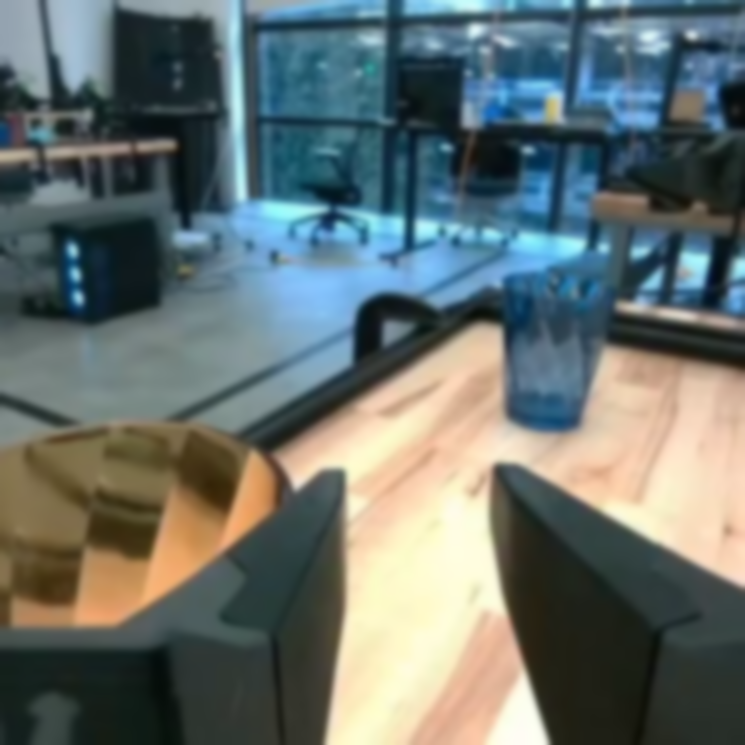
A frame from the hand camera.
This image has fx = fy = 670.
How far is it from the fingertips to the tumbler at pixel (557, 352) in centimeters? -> 42.7 centimeters
